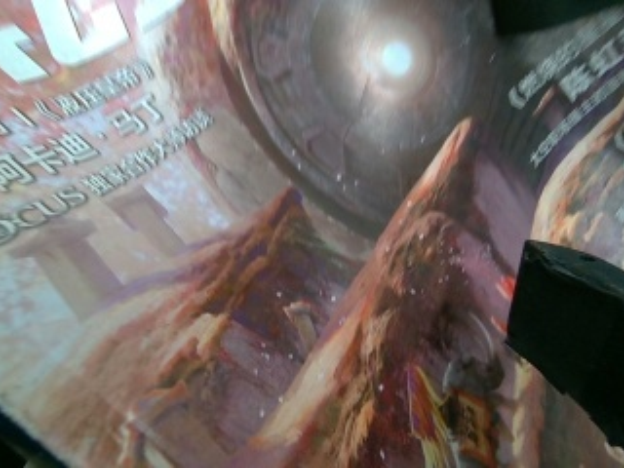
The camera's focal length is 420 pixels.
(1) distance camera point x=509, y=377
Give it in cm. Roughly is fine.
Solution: About 10 cm
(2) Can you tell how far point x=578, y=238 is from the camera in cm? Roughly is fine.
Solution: About 12 cm
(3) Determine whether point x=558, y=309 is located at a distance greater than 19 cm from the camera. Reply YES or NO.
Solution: NO
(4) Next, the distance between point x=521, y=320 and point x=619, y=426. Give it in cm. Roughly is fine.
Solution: About 2 cm
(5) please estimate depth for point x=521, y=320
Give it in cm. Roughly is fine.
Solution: About 9 cm
